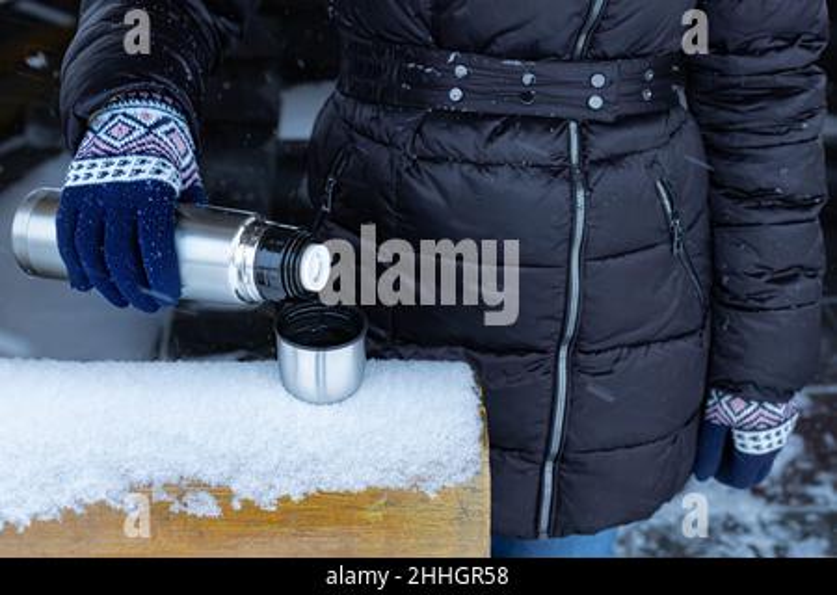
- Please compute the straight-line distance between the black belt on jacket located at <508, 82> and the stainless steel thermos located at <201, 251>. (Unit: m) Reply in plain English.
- Roughly 0.33 m.
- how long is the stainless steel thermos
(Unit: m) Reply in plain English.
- I'd guess 0.25 m.
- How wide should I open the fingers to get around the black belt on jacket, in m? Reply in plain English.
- Around 0.05 m, I'd say.
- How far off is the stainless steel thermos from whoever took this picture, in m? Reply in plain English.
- It's roughly 1.18 m from the lens.
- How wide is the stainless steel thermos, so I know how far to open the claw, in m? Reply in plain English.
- About 0.07 m across.
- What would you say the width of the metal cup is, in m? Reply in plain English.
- Something like 0.07 m.
